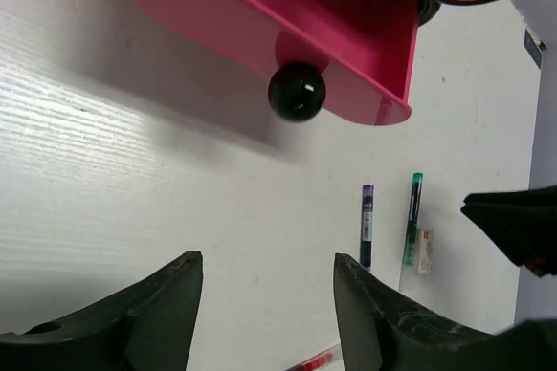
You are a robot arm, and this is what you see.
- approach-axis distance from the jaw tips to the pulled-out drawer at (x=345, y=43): 0.169 meters
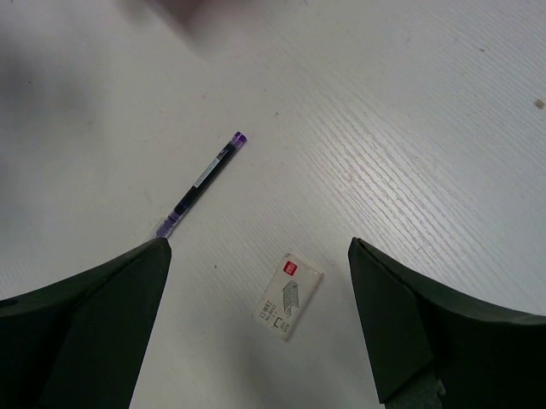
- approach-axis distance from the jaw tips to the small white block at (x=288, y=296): 0.021 meters
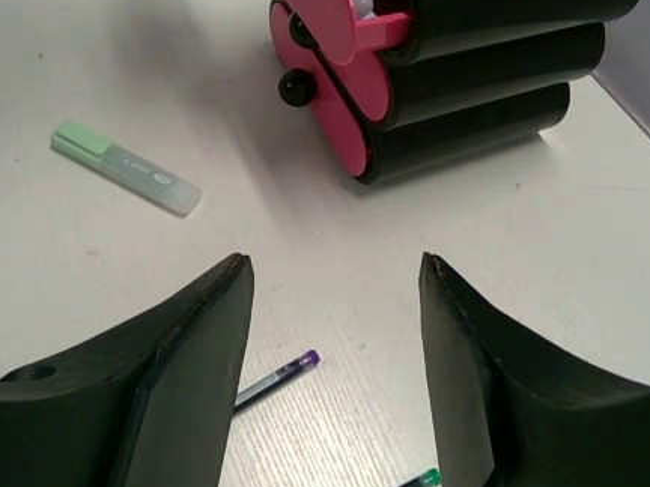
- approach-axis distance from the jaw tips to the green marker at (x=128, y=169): 0.201 meters
